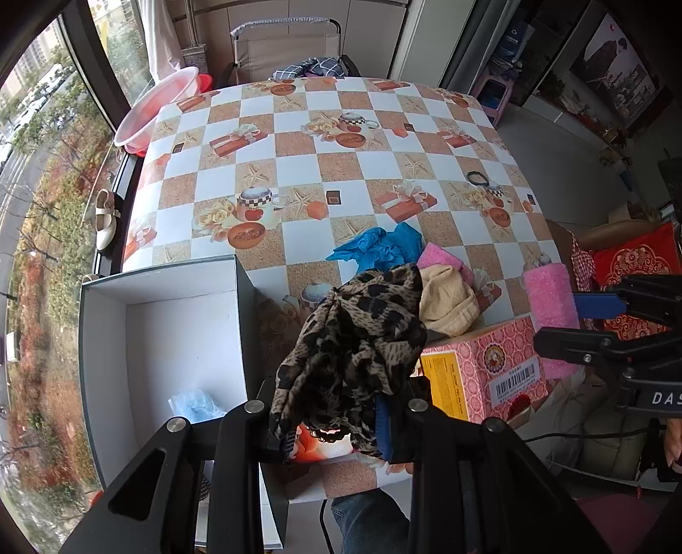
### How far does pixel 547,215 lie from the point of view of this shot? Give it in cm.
115

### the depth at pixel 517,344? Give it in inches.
7

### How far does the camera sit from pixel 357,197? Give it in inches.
14

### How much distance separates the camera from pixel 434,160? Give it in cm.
40

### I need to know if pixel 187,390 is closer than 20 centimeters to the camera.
No.

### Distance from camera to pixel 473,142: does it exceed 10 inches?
Yes.

